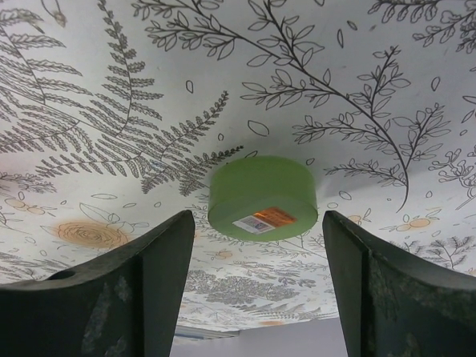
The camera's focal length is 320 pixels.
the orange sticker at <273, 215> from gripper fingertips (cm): 1.4
